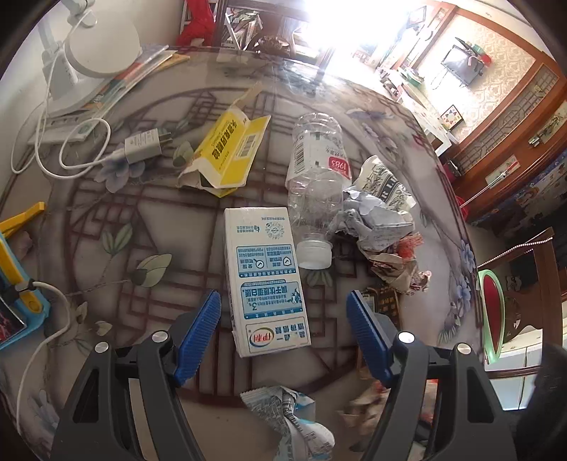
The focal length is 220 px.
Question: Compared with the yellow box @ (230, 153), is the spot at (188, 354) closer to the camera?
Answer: Yep.

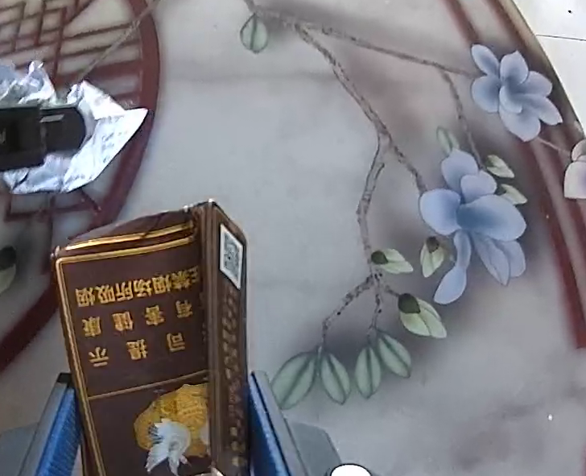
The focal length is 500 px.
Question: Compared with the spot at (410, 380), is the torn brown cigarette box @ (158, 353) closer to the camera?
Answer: Yep.

